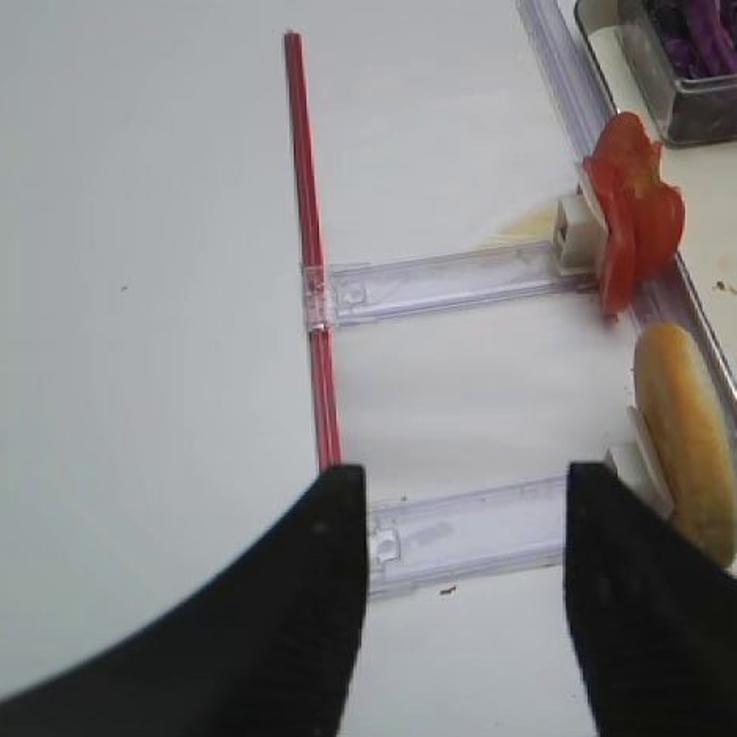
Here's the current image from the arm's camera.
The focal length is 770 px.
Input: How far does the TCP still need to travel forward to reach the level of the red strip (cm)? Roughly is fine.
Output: 25 centimeters
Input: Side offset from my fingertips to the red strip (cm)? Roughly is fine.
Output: 7 centimeters left
